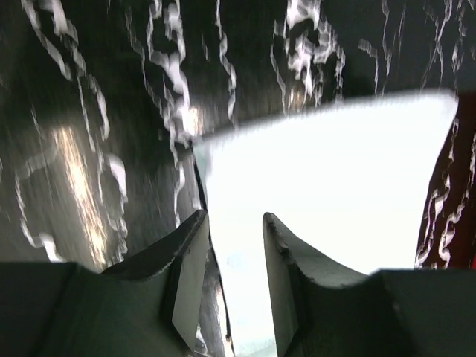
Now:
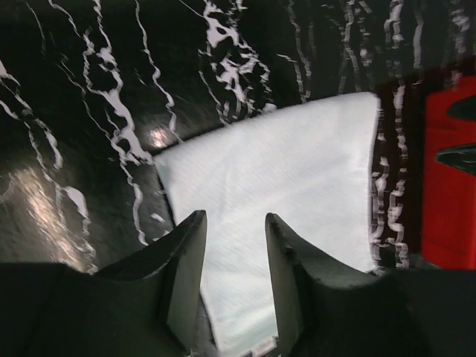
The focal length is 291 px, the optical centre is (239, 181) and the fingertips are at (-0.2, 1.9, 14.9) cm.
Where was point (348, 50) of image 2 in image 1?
[439, 52]
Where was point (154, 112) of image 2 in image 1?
[213, 93]
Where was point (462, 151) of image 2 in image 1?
out of view
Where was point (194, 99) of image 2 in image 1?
[259, 84]
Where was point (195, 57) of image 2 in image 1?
[269, 38]
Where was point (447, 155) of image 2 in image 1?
out of view
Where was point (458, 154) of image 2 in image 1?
out of view
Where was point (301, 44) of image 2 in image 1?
[386, 39]
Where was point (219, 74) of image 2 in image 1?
[290, 60]
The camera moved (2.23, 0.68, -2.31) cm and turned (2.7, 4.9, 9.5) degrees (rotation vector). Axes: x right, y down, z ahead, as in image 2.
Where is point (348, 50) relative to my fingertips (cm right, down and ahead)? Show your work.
In image 1: (439, 52)
Lens distortion: small
Corrected for the turn = (439, 52) rotated by (-2.7, -4.9, -9.5) degrees = (380, 47)
Disparity in x = 380 − 348 = 32 px
Pixels from centre = 380 − 239 = 141 px
Depth = (focal length × move right − pixels from centre × move ahead) ÷ disparity = (291 × 2.23 − 141 × (-2.31)) ÷ 32 = (648.93 − (-325.71)) ÷ 32 = 974.64 ÷ 32 = 30.5 cm
Right of the camera ≈ 11.6 cm
Down from the camera ≈ -13.8 cm
From the fingertips = (right, down, depth) − fingertips = (11.6, -13.8, 30.5) − (-0.2, 1.9, 14.9) = (11.8, -15.7, 15.6) cm
Between the fingers? no
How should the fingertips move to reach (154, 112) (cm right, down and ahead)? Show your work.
In image 1: (213, 93)
Lens distortion: small
Corrected for the turn = (213, 93) rotated by (-2.7, -4.9, -9.5) degrees = (175, 114)
Disparity in x = 175 − 154 = 21 px
Pixels from centre = 175 − 239 = -64 px
Depth = (focal length × move right − pixels from centre × move ahead) ÷ disparity = (291 × 2.23 − (-64) × (-2.31)) ÷ 21 = (648.93 − 147.84) ÷ 21 = 501.09 ÷ 21 = 23.9 cm
Right of the camera = (x − centre x) × depth ÷ focal length = (154 − 239) × 23.9 ÷ 291 = -7.0 cm
Down from the camera = (y − centre y) × depth ÷ focal length = (112 − 181) × 23.9 ÷ 291 = -5.7 cm
From the fingertips = (right, down, depth) − fingertips = (-7.0, -5.7, 23.9) − (-0.2, 1.9, 14.9) = (-6.8, -7.6, 9.0) cm
Between the fingers? no
